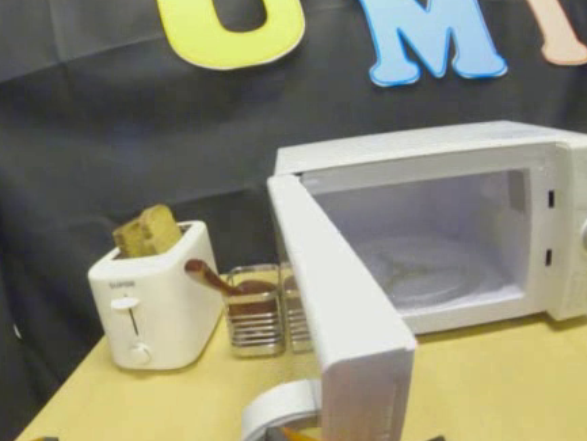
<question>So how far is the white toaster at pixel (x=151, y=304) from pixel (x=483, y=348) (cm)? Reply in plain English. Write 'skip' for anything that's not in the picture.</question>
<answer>Around 42.2 centimetres, point to point.</answer>
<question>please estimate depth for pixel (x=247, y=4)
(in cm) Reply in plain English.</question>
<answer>82.4 centimetres, roughly.</answer>
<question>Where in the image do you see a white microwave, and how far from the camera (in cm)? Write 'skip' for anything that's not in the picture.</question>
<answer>(x=480, y=223), 62.5 centimetres</answer>
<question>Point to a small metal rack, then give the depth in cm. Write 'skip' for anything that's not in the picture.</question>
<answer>(x=256, y=308), 55.8 centimetres</answer>
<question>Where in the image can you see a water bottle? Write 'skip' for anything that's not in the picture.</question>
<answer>skip</answer>
